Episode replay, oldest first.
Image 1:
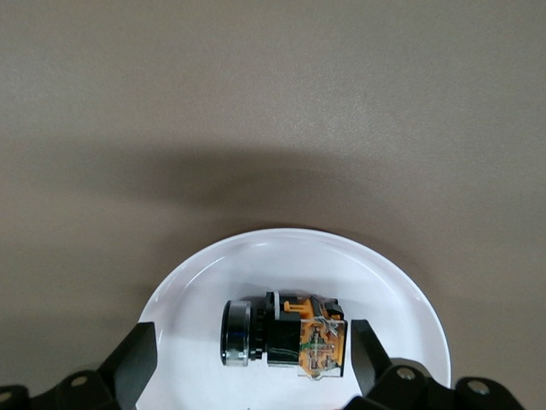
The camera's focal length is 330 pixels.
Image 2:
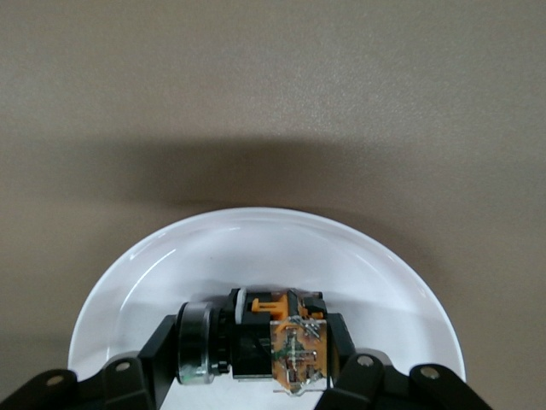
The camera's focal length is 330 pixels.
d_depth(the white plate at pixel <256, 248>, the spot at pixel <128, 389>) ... 59 millimetres
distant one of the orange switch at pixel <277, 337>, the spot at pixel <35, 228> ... The spot at pixel <35, 228>
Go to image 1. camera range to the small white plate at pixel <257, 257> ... 190 millimetres
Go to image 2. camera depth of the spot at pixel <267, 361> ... 138 millimetres
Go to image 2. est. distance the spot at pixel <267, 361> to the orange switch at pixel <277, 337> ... 11 millimetres
